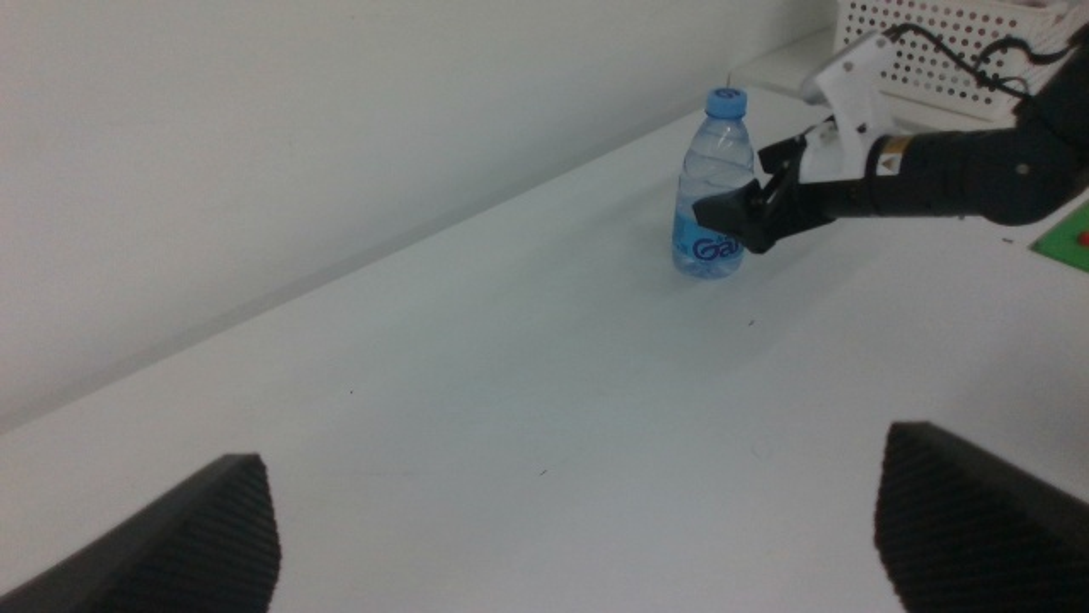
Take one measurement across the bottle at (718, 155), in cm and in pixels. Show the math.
Actual size ≈ 16.4 cm
Opposite edges: (702, 278), (727, 89)
Size in pixels = √((727 - 702)² + (278 - 89)²) = 191 px
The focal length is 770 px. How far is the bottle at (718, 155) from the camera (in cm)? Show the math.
Depth = focal length · actual size / size in pixels = 770 · 16.4 / 191 = 66.1 cm
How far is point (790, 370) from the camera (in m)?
0.60
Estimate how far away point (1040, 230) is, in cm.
73.7
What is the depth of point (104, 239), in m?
0.59
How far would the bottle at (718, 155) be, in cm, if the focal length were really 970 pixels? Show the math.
Depth = focal length · actual size / size in pixels = 970 · 16.4 / 191 = 83.3 cm
